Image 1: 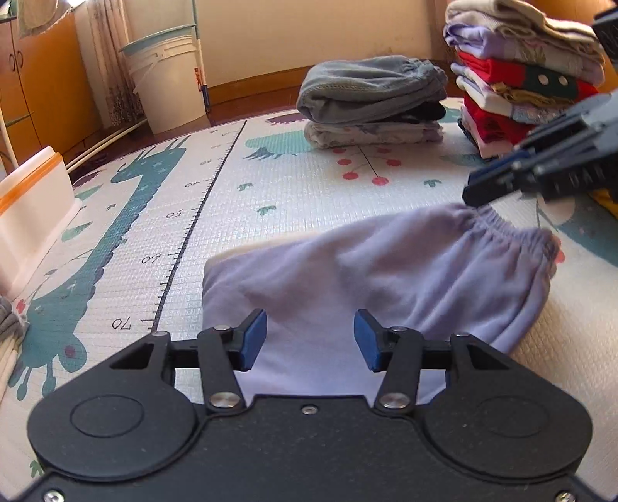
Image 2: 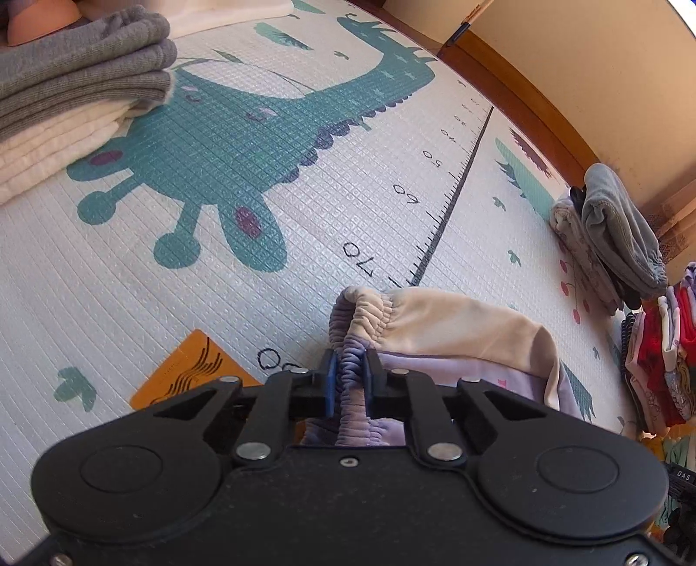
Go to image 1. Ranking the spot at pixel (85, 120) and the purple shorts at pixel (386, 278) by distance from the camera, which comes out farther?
spot at pixel (85, 120)
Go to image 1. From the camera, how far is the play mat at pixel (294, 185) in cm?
39.5
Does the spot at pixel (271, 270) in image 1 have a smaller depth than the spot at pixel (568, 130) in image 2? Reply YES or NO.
YES
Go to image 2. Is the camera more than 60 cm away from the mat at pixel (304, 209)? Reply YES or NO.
NO
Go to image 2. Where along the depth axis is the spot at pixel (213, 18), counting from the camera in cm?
29.4
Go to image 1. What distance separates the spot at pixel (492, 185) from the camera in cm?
15.8
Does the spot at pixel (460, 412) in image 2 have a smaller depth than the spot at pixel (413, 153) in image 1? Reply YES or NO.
YES
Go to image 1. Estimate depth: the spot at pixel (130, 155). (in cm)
79.5
